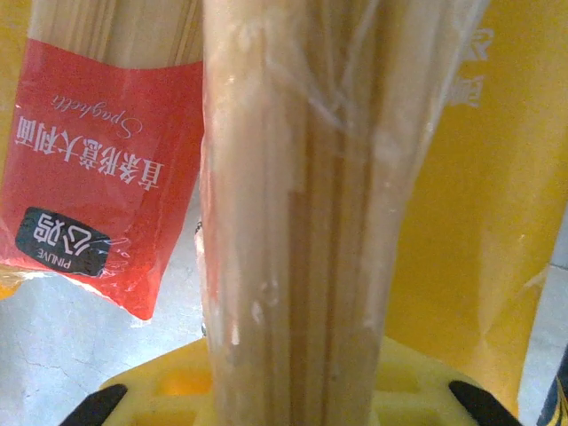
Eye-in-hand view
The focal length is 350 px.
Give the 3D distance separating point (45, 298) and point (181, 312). Just about 0.124 metres.
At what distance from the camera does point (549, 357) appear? Its depth is about 0.184 metres.
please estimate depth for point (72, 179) Its depth is about 0.142 metres.
